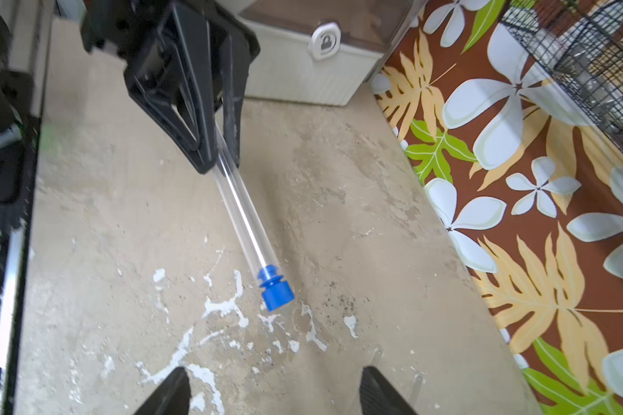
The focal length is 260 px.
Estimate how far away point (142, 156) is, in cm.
38.3
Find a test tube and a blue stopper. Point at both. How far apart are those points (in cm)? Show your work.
Test tube: at (248, 225), depth ≈ 14.2 cm
Blue stopper: at (276, 293), depth ≈ 13.0 cm
Offset across the image ≈ 3.5 cm
Depth offset = 14.2 - 13.0 = 1.2 cm
Total distance = √(offset across the image² + depth offset²) = √(3.5² + 1.2²) = 3.7 cm
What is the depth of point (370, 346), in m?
0.38
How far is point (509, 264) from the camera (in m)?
0.50
